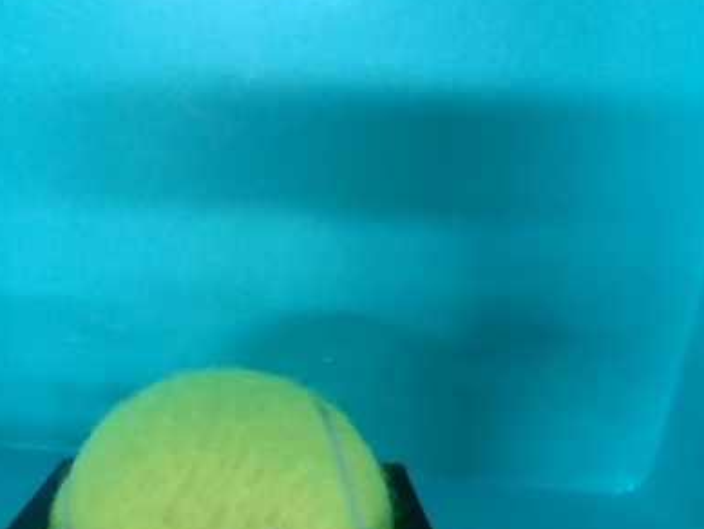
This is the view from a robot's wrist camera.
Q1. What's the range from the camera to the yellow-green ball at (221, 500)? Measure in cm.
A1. 10.6 cm.

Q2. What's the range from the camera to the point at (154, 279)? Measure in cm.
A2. 18.9 cm.

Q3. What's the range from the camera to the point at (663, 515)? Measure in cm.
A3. 20.9 cm.

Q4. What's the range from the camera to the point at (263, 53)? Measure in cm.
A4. 17.2 cm.

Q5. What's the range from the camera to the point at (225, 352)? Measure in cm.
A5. 19.7 cm.

